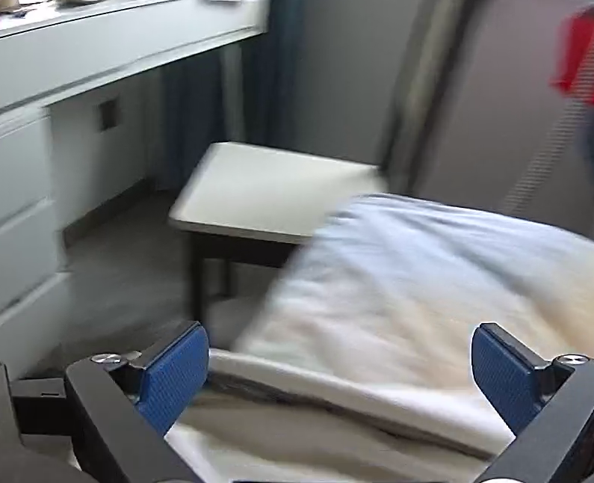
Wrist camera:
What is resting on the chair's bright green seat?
The chair's seat is whitish rather than bright green, and nothing is clearly resting on it.
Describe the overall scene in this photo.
A gripper with blue pads reaches into a room, above pale, softly coloured fabric. Beyond the fabric is a chair with a whitish seat and dark legs, next to a white desk with drawers. The picture is somewhat blurry, with a dark blue curtain and a grey wall in the background.
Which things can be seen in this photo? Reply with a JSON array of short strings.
["white desk with drawers", "chair with whitish seat and dark legs", "pale fabric", "dark blue curtain", "grey wall", "red object", "gripper fingers with blue pads"]
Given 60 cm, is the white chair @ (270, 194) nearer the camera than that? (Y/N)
N.
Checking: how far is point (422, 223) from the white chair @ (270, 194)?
58.2 cm.
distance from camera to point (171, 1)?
113.1 cm.
